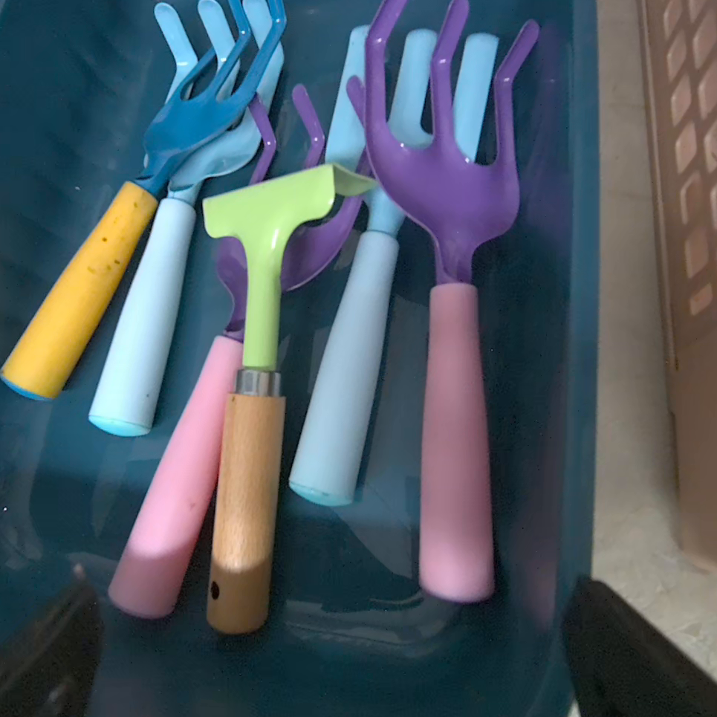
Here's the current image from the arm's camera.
Viewed in portrait after a clockwise quarter-turn, does the yellow handle lie toward the top or bottom?
1. top
2. bottom
1. top
When the wrist drifts right in the image from above the yellow handle, is it going toward or away from the lime-green hoe?
1. toward
2. away from
1. toward
